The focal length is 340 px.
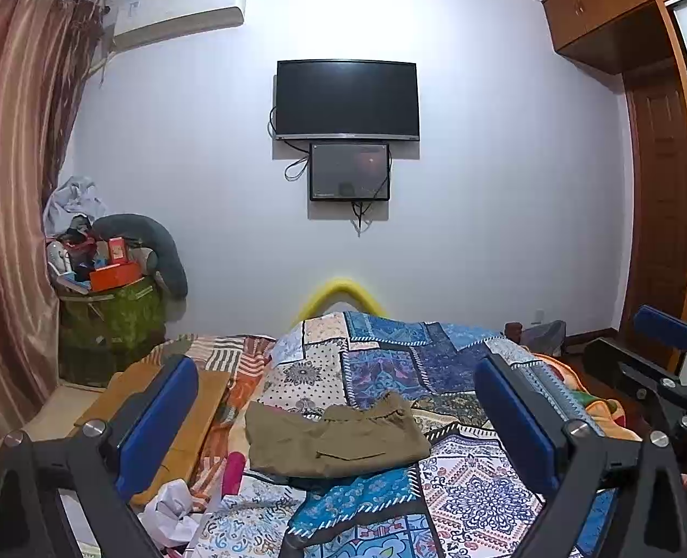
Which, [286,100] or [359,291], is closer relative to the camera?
[286,100]

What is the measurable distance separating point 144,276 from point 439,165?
161.3 cm

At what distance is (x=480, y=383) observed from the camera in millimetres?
109

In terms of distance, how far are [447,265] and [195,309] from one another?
1.400 m

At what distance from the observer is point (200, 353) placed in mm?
1029

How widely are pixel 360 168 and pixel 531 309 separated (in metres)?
1.354

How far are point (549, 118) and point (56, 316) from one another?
290.7 cm

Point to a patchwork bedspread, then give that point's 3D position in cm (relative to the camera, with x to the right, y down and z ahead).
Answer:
(471,489), at (18.5, 30.5, 38.9)

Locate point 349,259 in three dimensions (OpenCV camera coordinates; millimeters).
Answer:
(31, -99, 1708)

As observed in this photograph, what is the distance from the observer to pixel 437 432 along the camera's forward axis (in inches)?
20.99

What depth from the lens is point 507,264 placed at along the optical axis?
1.776 m

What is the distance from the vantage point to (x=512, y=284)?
1.808 m

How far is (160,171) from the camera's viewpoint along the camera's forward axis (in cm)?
154.3

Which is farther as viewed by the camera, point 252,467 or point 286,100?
point 286,100

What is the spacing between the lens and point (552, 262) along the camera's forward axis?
5.898 feet

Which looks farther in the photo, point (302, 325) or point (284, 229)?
point (284, 229)

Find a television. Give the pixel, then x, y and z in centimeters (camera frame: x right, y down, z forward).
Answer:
(346, 100), at (1.7, -86.8, 146.7)

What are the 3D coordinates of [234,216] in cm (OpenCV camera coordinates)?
(-55.4, -31.5, 162.4)

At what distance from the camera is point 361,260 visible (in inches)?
67.45
